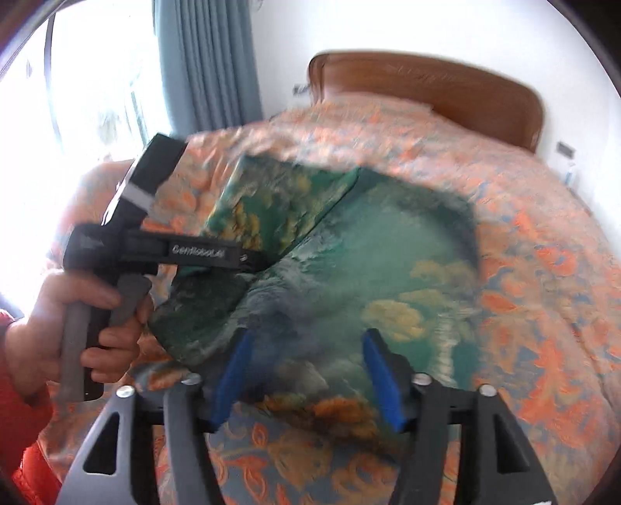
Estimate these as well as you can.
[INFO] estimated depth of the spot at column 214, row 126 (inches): 65
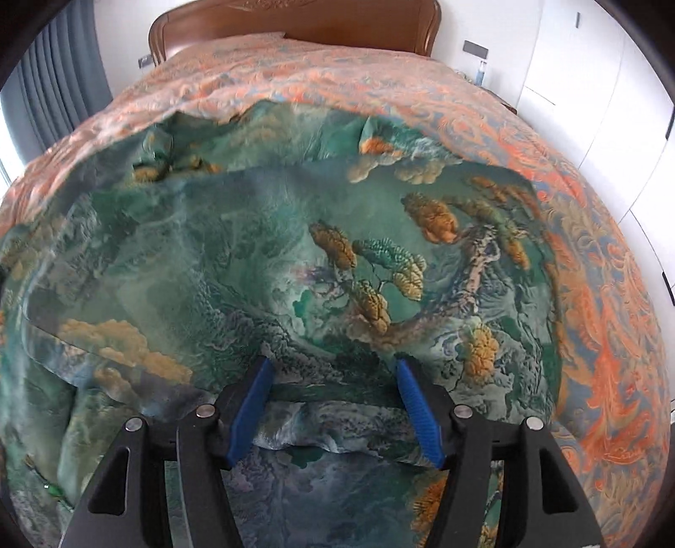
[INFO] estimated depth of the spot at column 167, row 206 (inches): 6
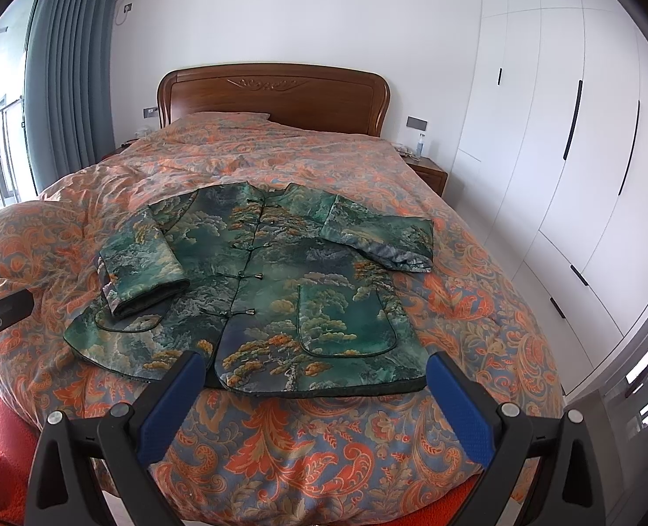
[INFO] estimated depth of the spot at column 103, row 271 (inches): 15
